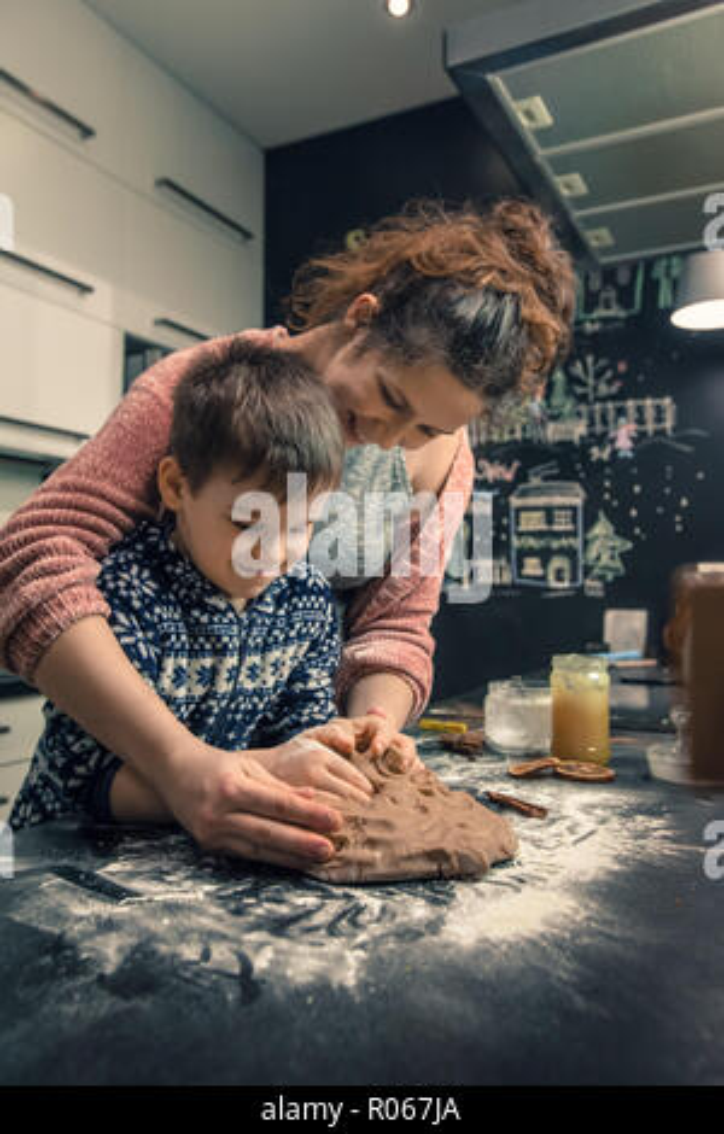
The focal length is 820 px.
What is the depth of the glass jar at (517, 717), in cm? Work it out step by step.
Edges: (517, 678), (517, 756)
True span ≈ 10.3 cm
Span in the image = 756 - 678 = 78 px
Distance from the camera = focal length × true span / span in the image = 820 × 10.3 / 78 = 108.3 cm
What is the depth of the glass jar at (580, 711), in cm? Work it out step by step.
Edges: (580, 655), (580, 763)
True span ≈ 13.5 cm
Span in the image = 763 - 655 = 108 px
Distance from the camera = focal length × true span / span in the image = 820 × 13.5 / 108 = 102.5 cm
